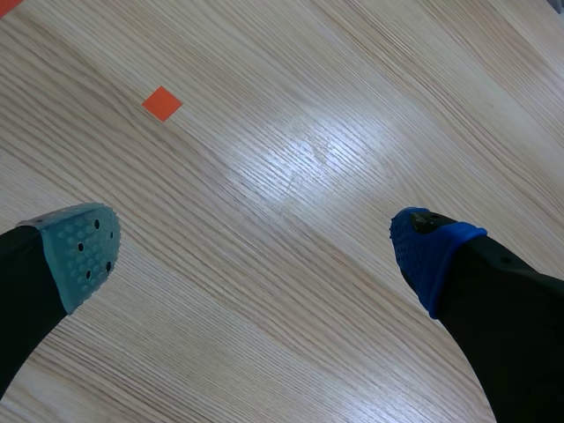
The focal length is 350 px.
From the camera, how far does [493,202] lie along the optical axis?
33.9 cm

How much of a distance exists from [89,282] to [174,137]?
16.2 centimetres

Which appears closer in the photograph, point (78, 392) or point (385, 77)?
point (78, 392)

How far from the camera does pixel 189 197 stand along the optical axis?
9.44 inches

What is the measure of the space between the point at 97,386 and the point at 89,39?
0.23 m

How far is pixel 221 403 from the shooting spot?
227 mm

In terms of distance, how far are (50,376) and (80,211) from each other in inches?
6.41

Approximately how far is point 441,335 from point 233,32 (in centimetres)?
30.5

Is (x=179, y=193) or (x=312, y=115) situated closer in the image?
(x=179, y=193)

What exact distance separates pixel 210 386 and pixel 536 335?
0.692 feet

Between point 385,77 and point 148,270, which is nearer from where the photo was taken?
point 148,270

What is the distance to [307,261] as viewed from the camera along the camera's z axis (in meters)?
0.26

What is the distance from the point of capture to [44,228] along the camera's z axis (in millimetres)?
81

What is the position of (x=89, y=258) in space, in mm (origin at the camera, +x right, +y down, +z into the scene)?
(-56, 14, 97)

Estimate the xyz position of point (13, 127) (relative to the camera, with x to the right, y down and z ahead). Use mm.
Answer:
(-169, -51, 209)

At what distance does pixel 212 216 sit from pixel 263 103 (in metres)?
0.10

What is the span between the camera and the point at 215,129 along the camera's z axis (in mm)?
253

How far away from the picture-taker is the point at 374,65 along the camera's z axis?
1.025 feet

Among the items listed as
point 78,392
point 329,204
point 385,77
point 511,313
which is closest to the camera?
point 511,313

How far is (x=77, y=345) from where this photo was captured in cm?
20.4

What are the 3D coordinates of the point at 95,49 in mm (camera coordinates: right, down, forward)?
(-131, -109, 232)

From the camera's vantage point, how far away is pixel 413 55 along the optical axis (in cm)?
33.1

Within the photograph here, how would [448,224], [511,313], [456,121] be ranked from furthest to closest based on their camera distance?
[456,121], [448,224], [511,313]
